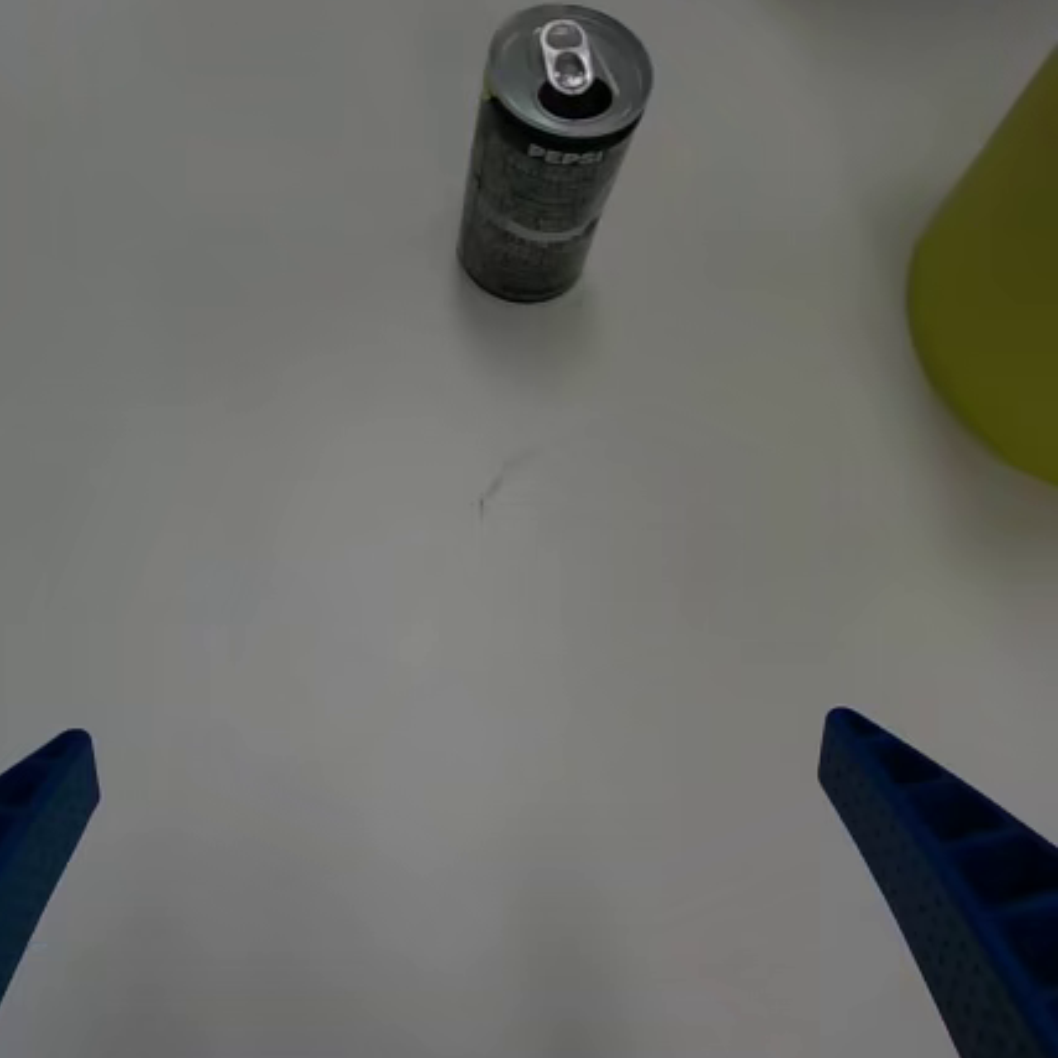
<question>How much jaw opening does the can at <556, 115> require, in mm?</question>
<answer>The can at <556, 115>: about 47 mm.</answer>
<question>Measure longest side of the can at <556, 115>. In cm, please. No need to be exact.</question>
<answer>It measures roughly 11 cm.</answer>
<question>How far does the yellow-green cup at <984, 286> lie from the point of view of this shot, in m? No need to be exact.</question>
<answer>Looks like 0.35 m.</answer>
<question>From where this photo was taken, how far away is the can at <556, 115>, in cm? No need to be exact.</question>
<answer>Estimated at 29 cm.</answer>
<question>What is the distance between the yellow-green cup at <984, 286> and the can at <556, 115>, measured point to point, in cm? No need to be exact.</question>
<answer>It's about 18 cm.</answer>
